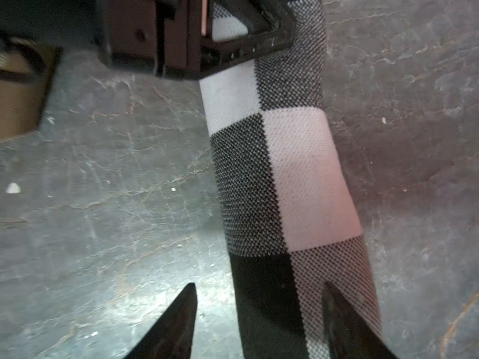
Q1. on the wrist cam picture how far up or down is the scarf located at [284, 178] from where the fingers aim
No need to be exact. Tell me briefly.
A1. You need 4 centimeters up.

Q2. Relative to the hand, does the scarf located at [284, 178] fall on the left or right? Tell me briefly.
A2. Right, that's it.

Q3. What's the forward offset of the scarf located at [284, 178] from the fingertips along the tool axis? No need to be exact. Tell me briefly.
A3. Estimated 4 centimeters.

